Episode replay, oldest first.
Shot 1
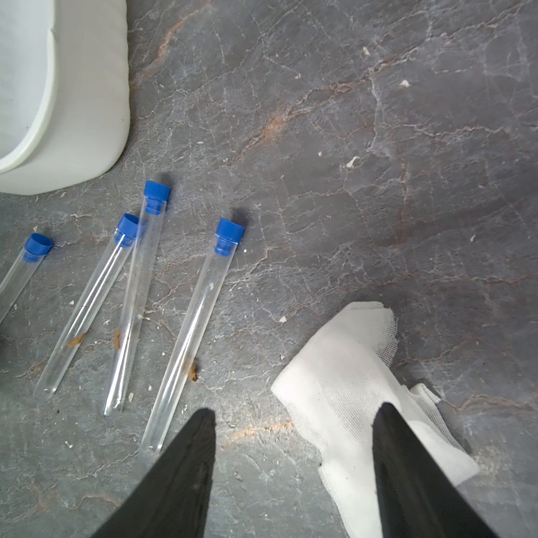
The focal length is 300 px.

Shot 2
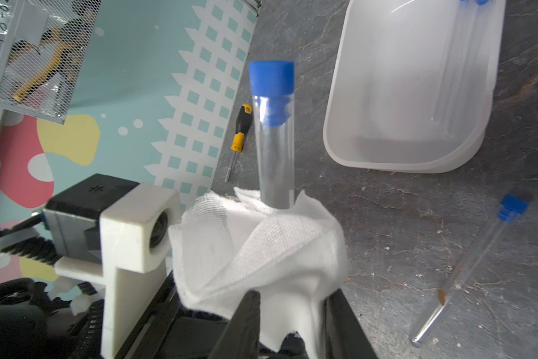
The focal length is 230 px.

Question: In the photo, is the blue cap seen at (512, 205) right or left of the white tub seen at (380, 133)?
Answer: right

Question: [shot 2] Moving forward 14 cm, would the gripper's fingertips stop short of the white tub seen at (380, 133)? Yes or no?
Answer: yes

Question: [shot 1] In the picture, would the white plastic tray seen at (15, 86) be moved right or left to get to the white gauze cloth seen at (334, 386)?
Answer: right

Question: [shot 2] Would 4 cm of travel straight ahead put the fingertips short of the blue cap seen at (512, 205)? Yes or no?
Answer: yes

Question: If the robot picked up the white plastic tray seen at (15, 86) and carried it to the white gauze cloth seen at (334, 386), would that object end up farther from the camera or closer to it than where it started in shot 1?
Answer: closer

